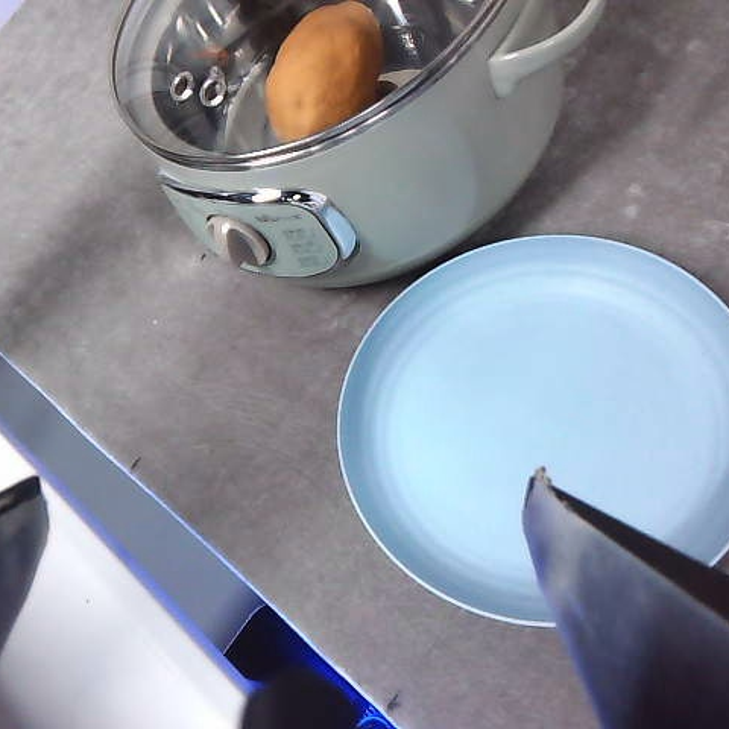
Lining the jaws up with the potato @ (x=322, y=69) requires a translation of two centimetres to the right and nine centimetres up.
